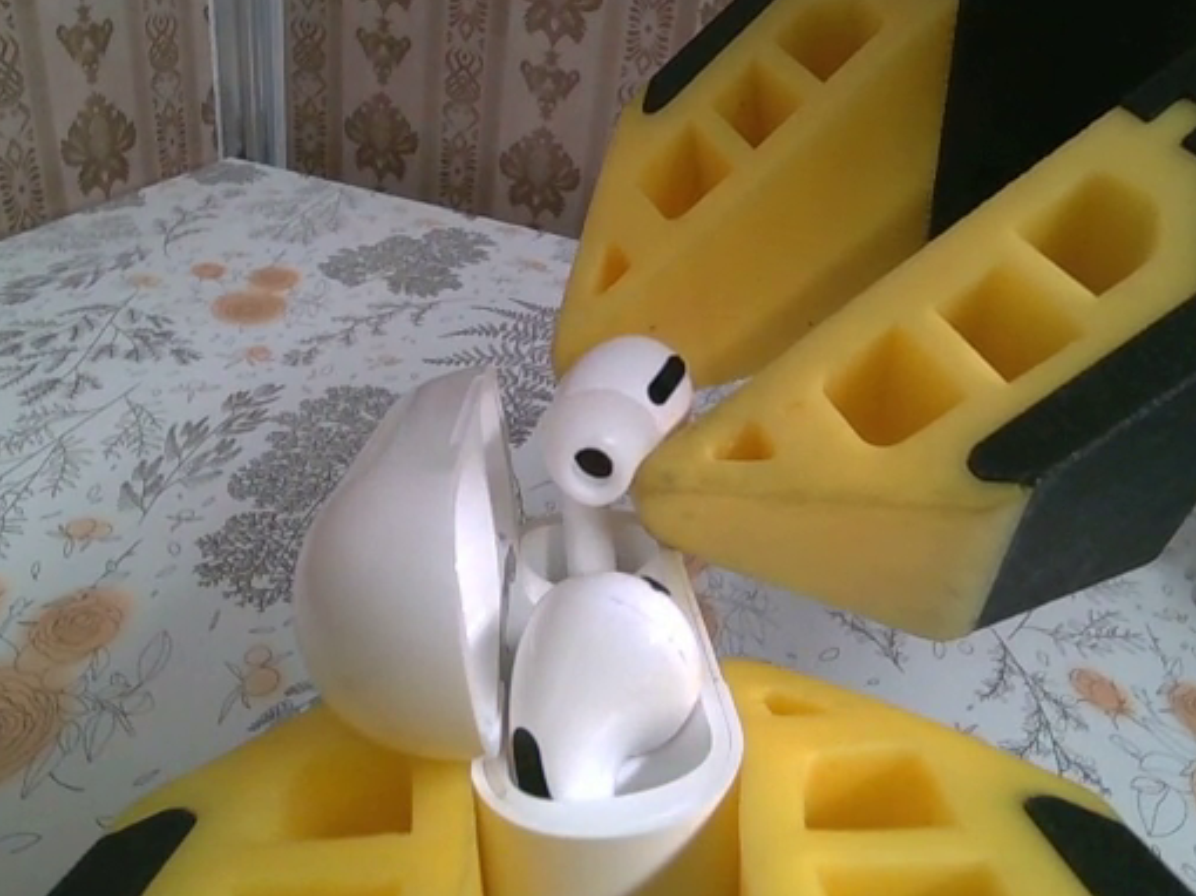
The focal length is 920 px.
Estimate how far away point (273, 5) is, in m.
0.727
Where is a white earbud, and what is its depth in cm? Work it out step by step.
Position in the image: (608, 676)
Edges: (512, 683), (702, 683)
Apparent size = 702 - 512 = 190 px
True size ~ 1.5 cm
Distance from the camera = focal length * true size / apparent size = 920 * 1.5 / 190 = 7.3 cm
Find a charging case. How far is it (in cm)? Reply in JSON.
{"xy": [425, 571], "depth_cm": 6.1}
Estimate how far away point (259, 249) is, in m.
0.584
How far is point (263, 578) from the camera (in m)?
0.332
